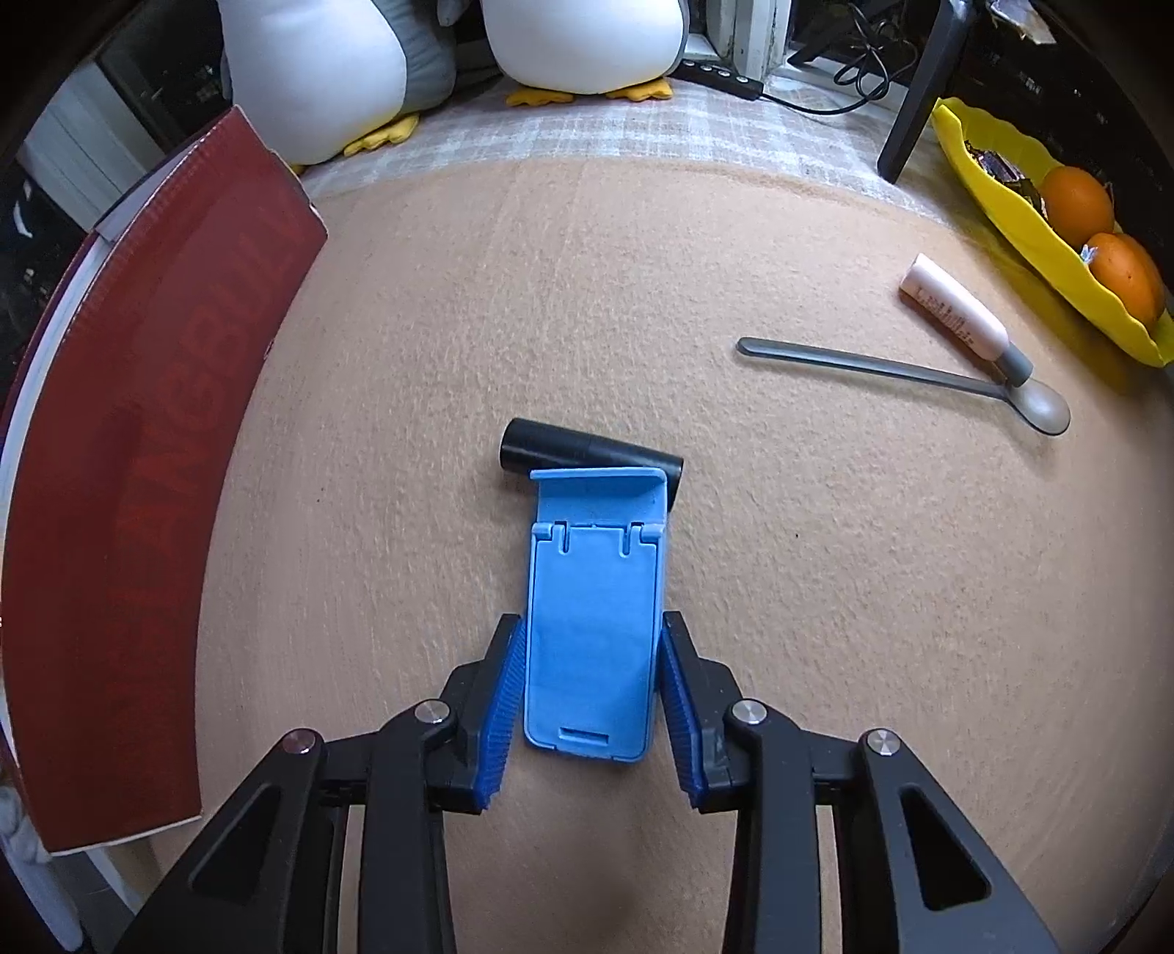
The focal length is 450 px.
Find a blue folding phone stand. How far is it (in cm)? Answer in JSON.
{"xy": [596, 538], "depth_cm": 11.9}
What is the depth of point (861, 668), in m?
0.116
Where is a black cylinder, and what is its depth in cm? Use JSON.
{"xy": [532, 445], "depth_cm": 12.6}
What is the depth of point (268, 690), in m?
0.130
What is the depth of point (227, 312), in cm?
13.2
